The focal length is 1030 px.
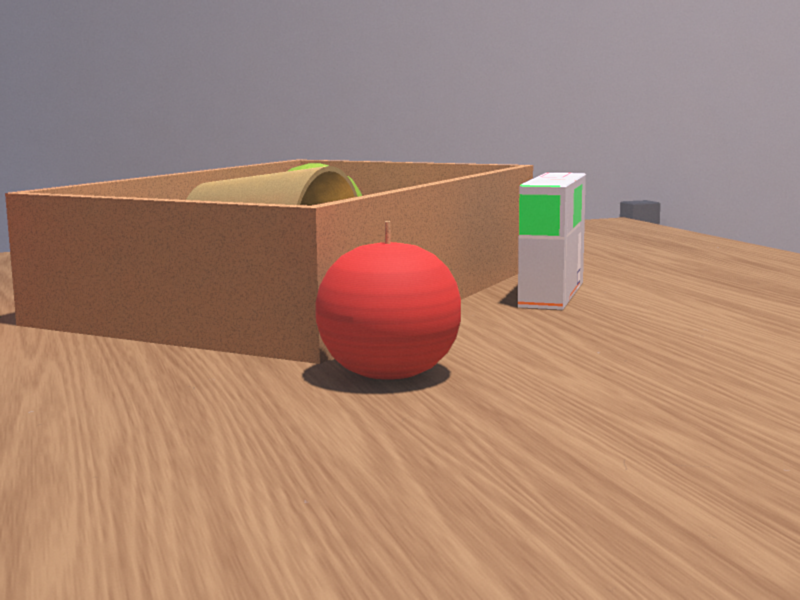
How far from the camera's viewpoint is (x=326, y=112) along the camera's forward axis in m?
4.218

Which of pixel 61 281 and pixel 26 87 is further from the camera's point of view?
pixel 26 87

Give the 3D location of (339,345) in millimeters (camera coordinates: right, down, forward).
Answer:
(-26, 20, 445)

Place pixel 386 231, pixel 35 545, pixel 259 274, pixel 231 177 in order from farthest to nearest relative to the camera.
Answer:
pixel 231 177 → pixel 259 274 → pixel 386 231 → pixel 35 545

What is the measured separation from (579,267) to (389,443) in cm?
32.3

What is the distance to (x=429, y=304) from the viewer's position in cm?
43.8

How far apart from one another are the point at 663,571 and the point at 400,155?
3.844m

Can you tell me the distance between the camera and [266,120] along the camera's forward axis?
438.9 cm

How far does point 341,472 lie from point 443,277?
125 mm

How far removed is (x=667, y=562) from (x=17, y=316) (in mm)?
419

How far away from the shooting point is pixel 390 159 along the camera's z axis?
4093 millimetres

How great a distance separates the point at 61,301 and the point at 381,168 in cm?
30.1

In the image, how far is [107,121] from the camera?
192.81 inches

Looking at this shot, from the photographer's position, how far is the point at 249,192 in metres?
0.605

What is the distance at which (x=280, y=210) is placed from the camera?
48.6cm

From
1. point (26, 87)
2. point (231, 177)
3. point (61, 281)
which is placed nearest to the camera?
point (61, 281)

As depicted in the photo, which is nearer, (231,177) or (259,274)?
(259,274)

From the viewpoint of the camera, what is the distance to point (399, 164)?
2.559ft

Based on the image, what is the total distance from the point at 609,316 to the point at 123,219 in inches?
10.80

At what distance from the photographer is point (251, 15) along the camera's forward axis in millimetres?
4335

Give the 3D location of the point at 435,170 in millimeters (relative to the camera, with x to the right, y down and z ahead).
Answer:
(27, -97, 767)

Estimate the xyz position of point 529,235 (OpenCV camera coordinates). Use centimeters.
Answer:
(7.6, -3.8, 60.3)
